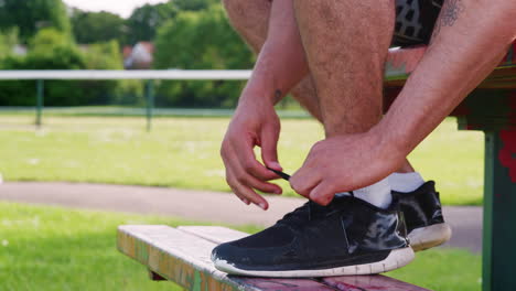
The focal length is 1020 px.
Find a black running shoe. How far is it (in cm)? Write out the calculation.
Location: (322, 243)
Edge pixels: (212, 258), (404, 232)
Size in pixels = √((404 - 212)² + (258 - 232)²) = 194 px
True size ≈ 28.2 cm
Distance = focal length · true size / size in pixels = 1020 · 28.2 / 194 = 148.3 cm
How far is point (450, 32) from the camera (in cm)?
140.7
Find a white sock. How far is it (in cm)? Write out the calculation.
Location: (375, 194)
Edge pixels: (336, 194), (391, 196)
Size in pixels = √((391 - 336)² + (196 - 194)²) = 55 px
True size ≈ 8.3 cm
Distance = focal length · true size / size in pixels = 1020 · 8.3 / 55 = 153.9 cm
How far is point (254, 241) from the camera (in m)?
1.51
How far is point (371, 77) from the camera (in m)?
1.51
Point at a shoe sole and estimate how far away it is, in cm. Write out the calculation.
Location: (358, 269)
Edge pixels: (215, 267), (411, 260)
Size in pixels = √((411 - 215)² + (267 - 260)²) = 196 px
True size ≈ 28.8 cm
Distance = focal length · true size / size in pixels = 1020 · 28.8 / 196 = 149.9 cm
